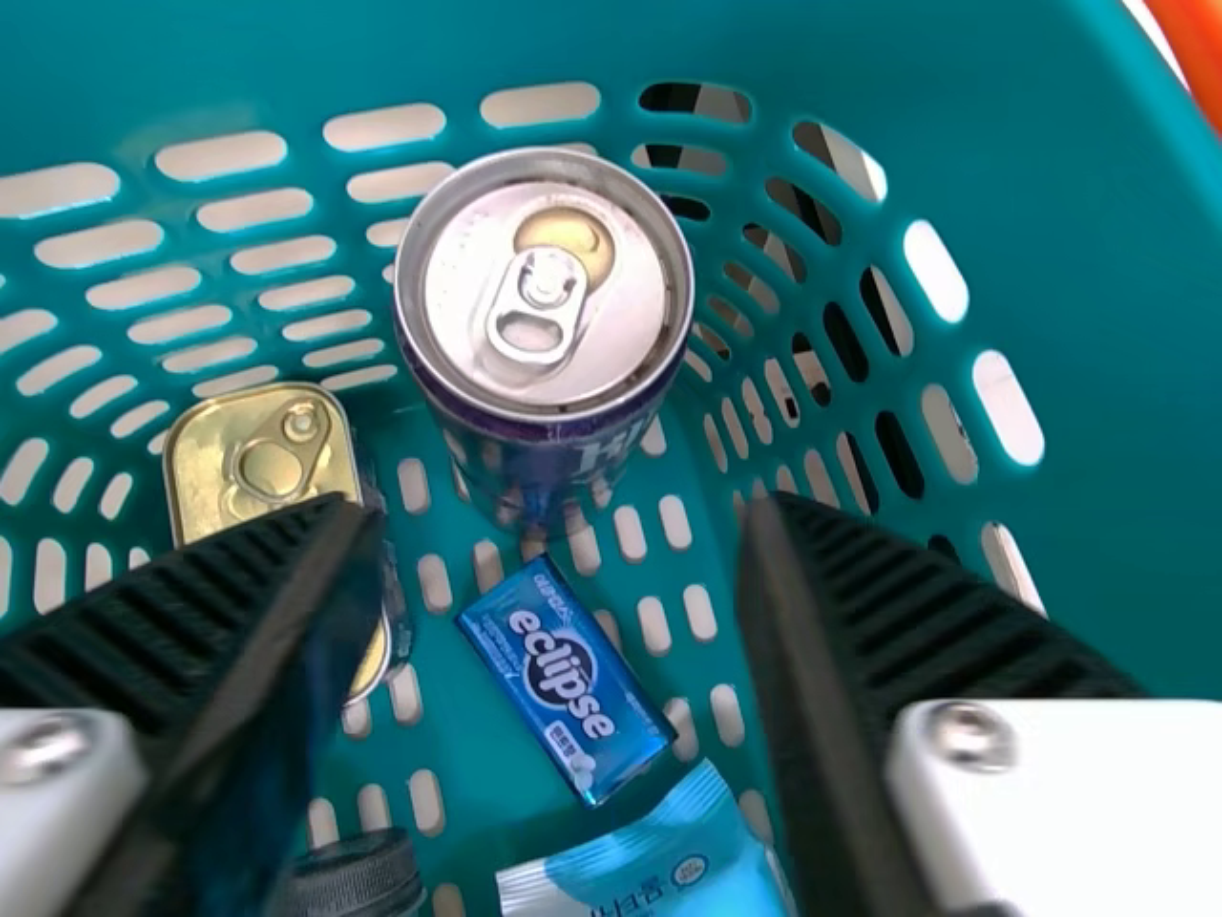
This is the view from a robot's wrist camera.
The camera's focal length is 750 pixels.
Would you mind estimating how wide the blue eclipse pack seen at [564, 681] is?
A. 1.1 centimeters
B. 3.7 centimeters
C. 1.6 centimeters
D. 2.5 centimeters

B

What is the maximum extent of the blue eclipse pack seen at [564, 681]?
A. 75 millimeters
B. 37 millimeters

A

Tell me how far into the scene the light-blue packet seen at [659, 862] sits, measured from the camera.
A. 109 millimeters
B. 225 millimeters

B

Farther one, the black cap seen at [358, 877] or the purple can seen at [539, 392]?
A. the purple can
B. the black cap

B

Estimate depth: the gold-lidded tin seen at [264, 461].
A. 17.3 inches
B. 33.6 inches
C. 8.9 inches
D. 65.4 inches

C

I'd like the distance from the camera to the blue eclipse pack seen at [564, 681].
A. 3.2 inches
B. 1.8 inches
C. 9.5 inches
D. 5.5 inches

C

